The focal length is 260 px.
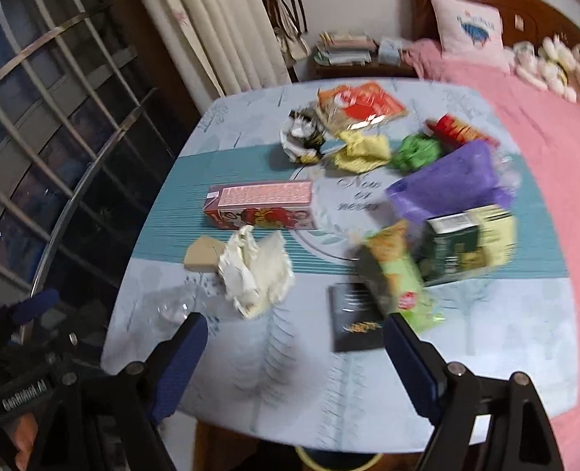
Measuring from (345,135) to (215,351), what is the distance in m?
0.30

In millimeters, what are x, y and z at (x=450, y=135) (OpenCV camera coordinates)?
(213, -137, 274)

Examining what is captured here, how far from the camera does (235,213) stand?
0.974 feet

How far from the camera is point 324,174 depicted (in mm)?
353

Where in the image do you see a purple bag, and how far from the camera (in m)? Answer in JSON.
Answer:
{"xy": [453, 183], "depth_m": 0.221}

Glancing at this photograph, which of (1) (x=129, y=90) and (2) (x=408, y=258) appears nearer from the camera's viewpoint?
(2) (x=408, y=258)

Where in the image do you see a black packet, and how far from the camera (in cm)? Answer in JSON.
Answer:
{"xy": [355, 316], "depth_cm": 24.0}

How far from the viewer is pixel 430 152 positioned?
0.29m

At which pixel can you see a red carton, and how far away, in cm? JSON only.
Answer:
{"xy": [262, 204], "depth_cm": 28.1}

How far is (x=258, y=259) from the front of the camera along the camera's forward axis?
0.800 ft

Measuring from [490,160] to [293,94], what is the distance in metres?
0.43

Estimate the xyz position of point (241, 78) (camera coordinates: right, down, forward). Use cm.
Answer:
(-15.2, -49.1, 67.9)

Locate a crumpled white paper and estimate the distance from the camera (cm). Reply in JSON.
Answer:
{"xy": [254, 275], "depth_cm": 23.7}

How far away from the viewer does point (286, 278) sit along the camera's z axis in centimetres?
25.2

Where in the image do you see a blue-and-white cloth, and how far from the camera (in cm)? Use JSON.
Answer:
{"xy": [194, 175], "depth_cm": 42.7}

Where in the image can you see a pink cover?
[565,166]

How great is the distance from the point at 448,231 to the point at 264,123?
39.6cm

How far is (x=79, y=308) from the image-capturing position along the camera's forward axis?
440 mm

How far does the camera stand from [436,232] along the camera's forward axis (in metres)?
0.18

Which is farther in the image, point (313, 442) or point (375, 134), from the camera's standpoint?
point (375, 134)

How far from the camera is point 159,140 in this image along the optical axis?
2.327 ft

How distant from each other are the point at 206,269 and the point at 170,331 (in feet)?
0.31

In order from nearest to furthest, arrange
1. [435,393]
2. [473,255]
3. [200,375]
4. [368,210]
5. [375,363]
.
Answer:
1. [435,393]
2. [473,255]
3. [375,363]
4. [200,375]
5. [368,210]
